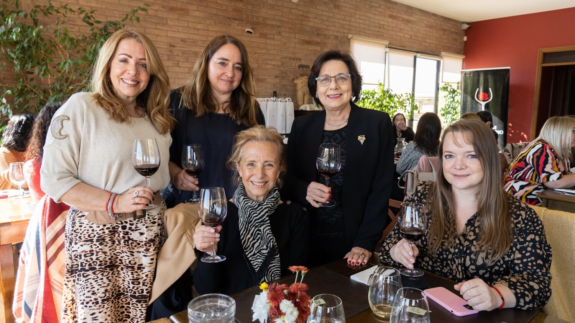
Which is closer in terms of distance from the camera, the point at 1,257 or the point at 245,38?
the point at 1,257

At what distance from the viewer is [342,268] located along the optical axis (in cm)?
161

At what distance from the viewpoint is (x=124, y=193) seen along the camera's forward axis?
5.57ft

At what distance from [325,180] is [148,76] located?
1054mm

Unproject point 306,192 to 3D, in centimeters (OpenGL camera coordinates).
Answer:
(10, -16, -203)

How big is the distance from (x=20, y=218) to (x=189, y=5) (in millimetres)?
4684

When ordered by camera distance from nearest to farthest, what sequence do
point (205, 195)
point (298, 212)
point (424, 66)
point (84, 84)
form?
point (205, 195)
point (298, 212)
point (84, 84)
point (424, 66)

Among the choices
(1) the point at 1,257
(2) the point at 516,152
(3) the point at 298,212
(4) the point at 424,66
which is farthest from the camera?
(4) the point at 424,66

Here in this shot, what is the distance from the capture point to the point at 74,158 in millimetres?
1703

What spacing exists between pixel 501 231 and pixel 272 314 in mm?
1126

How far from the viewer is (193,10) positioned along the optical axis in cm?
627

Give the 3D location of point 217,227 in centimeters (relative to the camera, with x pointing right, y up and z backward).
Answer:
(-26, -25, -147)

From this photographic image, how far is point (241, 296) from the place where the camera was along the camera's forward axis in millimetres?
1333

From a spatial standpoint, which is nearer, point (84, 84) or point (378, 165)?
point (378, 165)

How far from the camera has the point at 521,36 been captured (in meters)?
10.8

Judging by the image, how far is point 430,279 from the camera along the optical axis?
4.87 ft

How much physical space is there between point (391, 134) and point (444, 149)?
431mm

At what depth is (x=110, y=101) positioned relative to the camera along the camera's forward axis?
5.93 ft

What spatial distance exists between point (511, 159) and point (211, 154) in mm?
5196

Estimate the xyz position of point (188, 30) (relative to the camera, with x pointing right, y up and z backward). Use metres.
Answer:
(-1.59, 2.11, -6.25)

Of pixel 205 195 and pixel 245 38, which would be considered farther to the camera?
pixel 245 38

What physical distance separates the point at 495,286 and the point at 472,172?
499 millimetres

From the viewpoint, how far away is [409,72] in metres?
10.3
